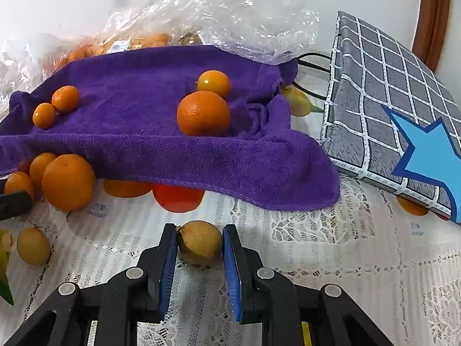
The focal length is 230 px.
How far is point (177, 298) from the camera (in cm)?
10.9
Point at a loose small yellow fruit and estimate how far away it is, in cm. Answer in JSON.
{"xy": [33, 245], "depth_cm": 11.2}
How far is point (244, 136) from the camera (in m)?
0.176
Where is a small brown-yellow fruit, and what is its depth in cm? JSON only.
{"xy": [200, 241], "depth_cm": 10.7}
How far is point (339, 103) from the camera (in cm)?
18.9
